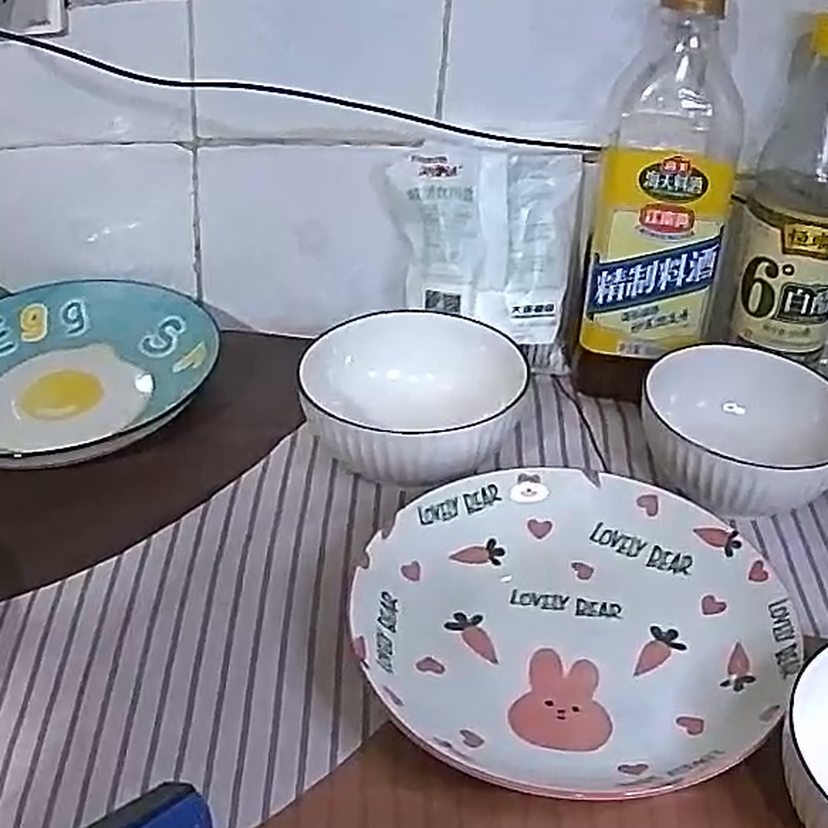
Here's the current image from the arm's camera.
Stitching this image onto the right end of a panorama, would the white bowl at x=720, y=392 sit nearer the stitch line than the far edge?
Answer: No.
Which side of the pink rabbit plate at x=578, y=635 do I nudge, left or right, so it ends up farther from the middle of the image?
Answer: Left.
